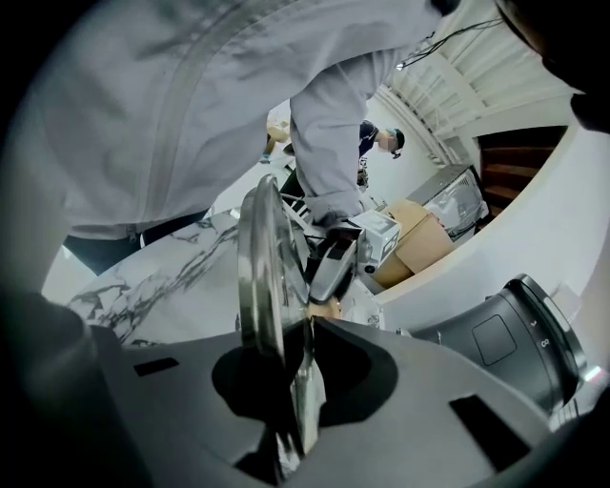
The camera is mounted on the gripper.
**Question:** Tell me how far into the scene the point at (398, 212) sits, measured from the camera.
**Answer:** About 870 millimeters.

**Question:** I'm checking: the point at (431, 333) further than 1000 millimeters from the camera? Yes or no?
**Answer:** No.

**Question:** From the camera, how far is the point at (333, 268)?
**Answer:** About 177 millimeters.

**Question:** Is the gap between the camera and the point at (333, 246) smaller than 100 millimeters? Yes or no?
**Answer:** No.

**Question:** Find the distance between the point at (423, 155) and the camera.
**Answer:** About 2350 millimeters.

